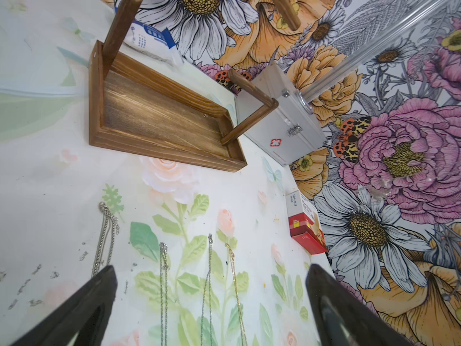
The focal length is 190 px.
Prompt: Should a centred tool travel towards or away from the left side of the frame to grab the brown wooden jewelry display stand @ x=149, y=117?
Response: towards

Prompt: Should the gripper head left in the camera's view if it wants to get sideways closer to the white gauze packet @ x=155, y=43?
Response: yes

